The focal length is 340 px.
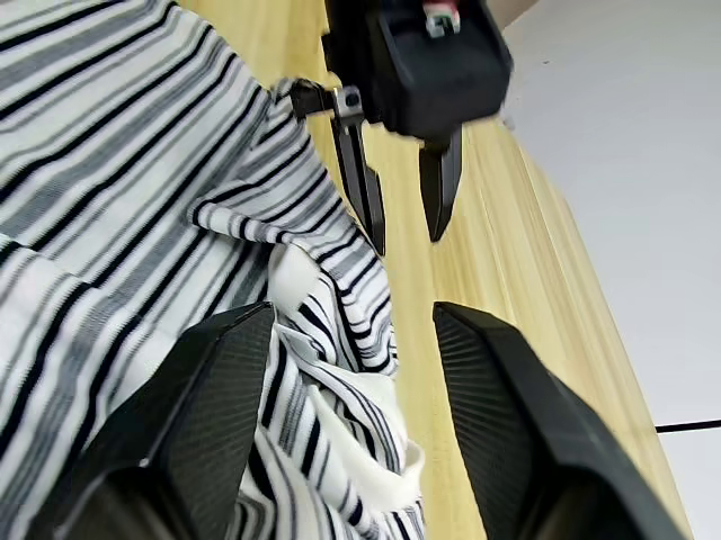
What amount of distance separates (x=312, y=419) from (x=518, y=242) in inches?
18.70

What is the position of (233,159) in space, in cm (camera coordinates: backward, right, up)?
(-19.6, -7.2, 7.4)

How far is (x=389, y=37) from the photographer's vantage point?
0.125 m

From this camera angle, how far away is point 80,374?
0.349 feet

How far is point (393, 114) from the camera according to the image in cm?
13.2

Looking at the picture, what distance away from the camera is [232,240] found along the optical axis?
177 mm

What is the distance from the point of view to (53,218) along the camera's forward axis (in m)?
0.124

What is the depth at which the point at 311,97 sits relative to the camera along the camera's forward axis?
185 millimetres

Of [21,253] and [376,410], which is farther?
[376,410]

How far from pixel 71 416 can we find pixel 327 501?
0.312ft

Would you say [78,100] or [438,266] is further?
[438,266]

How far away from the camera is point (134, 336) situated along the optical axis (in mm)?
120

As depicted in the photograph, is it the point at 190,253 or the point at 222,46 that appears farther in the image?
the point at 222,46

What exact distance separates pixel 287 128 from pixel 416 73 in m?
0.117

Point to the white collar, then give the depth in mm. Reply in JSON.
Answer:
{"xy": [339, 411], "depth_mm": 168}

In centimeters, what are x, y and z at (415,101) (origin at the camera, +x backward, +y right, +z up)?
(-12.4, 2.0, 6.8)

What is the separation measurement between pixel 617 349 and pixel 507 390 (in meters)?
0.852

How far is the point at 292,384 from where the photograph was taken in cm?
15.0
